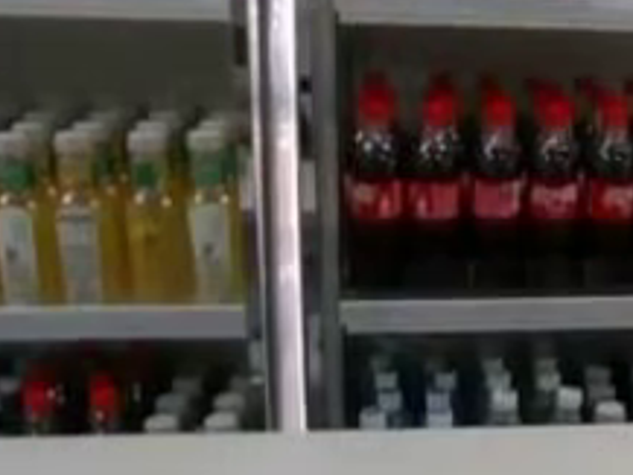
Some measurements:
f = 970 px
From the camera, how far is the spot at (56,88)? ~149.1 centimetres
Estimate how far from the lens the spot at (526,53) is. ~140.8 centimetres
How far back from the lens is the spot at (351,319)? ~114.9 centimetres
I want to know how far the spot at (121,155) is from the camera. ~124.6 centimetres
